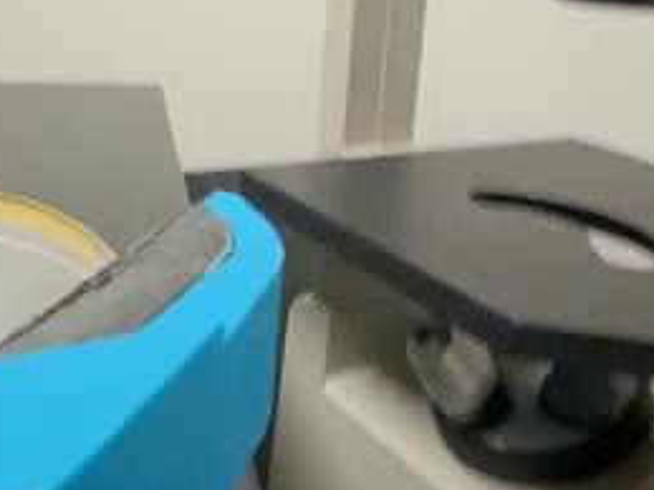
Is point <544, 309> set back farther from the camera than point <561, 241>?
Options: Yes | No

No

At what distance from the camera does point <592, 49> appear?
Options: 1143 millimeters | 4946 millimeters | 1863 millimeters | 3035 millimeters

1143 millimeters

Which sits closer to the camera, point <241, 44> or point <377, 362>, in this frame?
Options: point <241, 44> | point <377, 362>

point <377, 362>

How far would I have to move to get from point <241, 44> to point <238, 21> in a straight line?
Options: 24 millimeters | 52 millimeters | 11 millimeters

24 millimeters

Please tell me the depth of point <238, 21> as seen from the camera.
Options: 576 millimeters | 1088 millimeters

1088 millimeters

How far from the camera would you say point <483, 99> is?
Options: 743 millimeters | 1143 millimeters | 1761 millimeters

1143 millimeters

